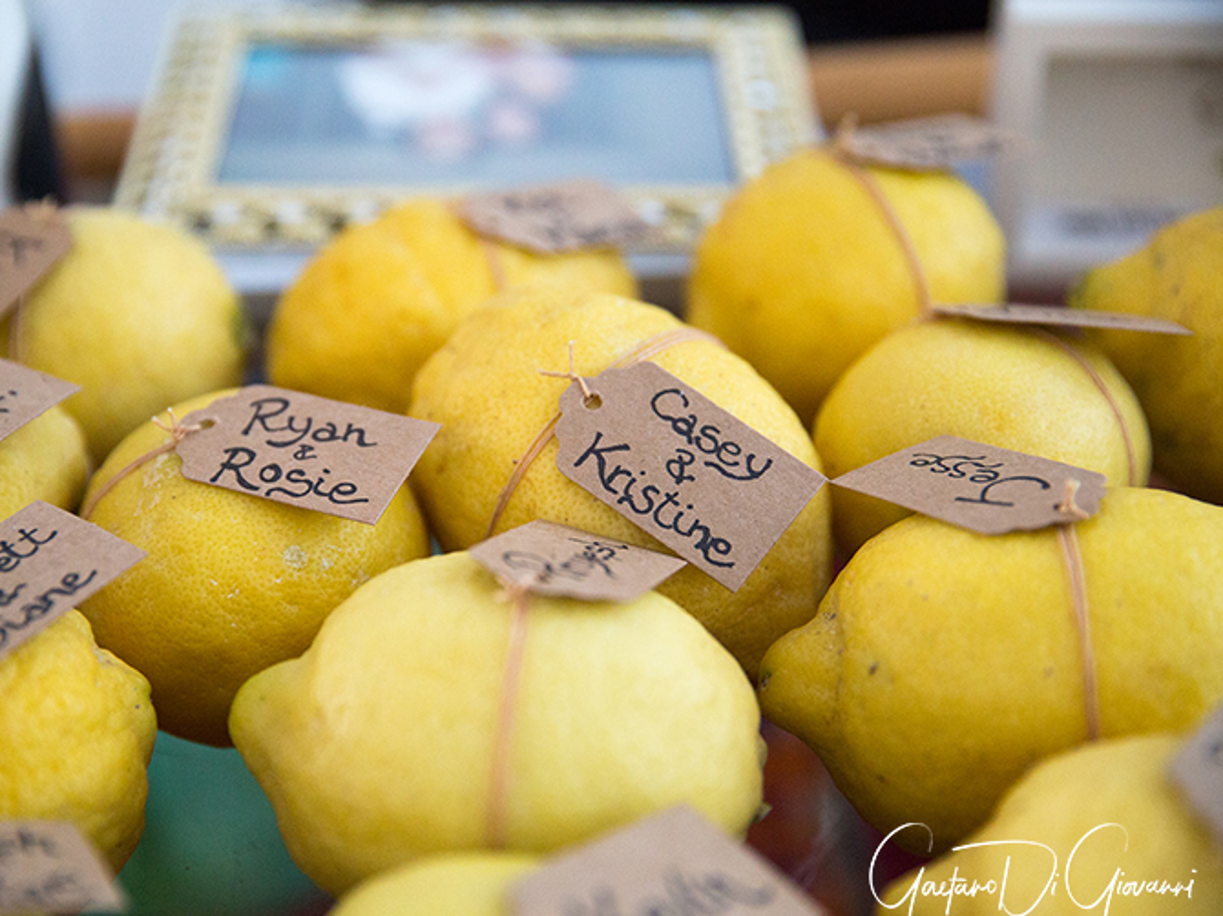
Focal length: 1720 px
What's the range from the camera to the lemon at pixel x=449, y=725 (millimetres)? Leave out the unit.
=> 309
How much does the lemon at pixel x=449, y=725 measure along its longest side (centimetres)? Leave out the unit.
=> 9.5
